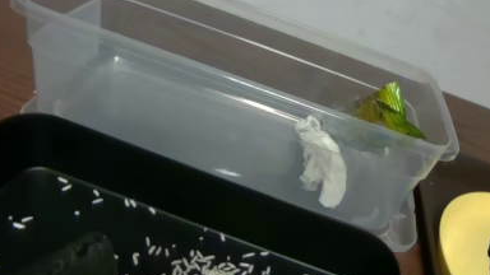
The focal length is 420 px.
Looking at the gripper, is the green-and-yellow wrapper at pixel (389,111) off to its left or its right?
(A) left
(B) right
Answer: (B) right
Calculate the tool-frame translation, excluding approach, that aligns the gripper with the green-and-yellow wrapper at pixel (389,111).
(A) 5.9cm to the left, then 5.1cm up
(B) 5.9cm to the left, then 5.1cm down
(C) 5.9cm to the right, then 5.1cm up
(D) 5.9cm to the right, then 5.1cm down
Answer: (D) 5.9cm to the right, then 5.1cm down
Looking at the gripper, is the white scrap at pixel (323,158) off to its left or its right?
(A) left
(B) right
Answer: (B) right
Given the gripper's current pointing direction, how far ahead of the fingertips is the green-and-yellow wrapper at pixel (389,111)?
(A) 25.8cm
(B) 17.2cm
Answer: (B) 17.2cm
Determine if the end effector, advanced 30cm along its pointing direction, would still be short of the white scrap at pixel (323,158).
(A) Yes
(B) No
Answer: (B) No
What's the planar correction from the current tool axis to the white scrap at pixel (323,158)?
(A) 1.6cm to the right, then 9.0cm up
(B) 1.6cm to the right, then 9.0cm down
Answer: (B) 1.6cm to the right, then 9.0cm down
